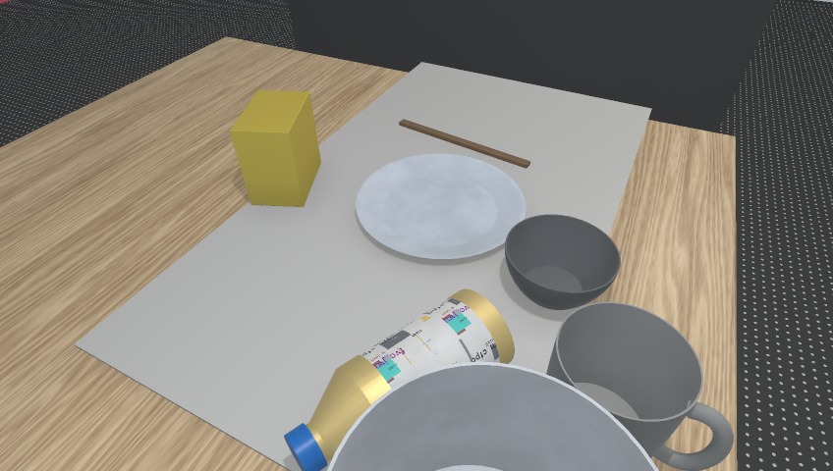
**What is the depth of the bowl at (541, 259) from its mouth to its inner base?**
approx. 1.8 inches

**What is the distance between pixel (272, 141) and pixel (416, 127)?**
approx. 8.9 inches

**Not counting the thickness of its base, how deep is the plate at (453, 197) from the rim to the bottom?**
approx. 0.4 inches

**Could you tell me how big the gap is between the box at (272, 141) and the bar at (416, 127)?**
approx. 5.0 inches

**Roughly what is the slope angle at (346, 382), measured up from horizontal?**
approx. 35 deg

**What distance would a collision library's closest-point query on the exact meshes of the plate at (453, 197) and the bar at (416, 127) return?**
approx. 1.3 inches

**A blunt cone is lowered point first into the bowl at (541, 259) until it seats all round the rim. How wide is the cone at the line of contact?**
approx. 3.6 inches

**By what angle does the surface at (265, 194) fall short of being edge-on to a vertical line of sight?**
approx. 0 deg

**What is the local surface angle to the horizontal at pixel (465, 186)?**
approx. 0 deg

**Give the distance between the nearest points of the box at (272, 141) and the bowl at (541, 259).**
approx. 8.8 inches

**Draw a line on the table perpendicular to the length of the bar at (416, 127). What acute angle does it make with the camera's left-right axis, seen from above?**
approx. 56 deg

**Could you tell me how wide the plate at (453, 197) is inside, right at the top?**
approx. 6.8 inches

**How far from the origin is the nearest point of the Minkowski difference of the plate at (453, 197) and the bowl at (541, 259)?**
approx. 0.9 inches

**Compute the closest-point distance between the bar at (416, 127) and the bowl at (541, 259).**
approx. 5.8 inches

